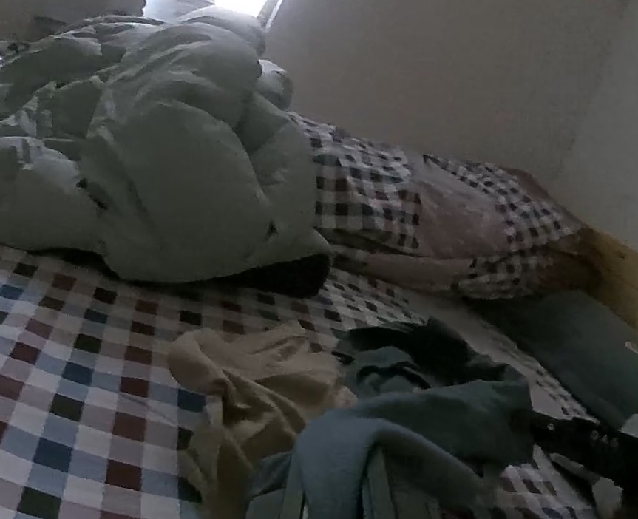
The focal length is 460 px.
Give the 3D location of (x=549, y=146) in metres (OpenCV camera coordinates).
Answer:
(0.838, -0.451, 1.502)

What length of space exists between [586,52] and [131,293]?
176.0cm

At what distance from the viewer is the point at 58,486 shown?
21.4 cm

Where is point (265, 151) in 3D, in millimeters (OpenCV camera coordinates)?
(-68, -141, 575)

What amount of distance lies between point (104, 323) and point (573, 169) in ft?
5.373

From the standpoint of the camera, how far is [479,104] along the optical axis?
1.382m

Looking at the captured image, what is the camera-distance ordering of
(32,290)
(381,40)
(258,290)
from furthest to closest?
(381,40) → (258,290) → (32,290)

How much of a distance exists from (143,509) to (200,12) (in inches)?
27.80

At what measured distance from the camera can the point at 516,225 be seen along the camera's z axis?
1.026 metres

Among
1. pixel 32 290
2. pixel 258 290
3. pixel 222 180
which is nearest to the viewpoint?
pixel 32 290

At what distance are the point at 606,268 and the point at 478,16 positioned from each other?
2.930 feet

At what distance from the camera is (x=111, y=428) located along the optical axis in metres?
0.285

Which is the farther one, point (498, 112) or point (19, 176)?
point (498, 112)

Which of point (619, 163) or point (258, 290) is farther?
point (619, 163)

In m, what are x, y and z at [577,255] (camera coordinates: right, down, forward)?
(0.700, -0.036, 1.101)

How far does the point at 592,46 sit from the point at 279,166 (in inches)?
61.81

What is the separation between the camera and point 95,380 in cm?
32.5

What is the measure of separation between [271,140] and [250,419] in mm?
408

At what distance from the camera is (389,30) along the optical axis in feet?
4.064

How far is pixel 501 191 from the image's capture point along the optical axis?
1099 mm

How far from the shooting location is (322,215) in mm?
849

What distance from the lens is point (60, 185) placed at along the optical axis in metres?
0.447

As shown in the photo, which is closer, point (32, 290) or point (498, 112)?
point (32, 290)
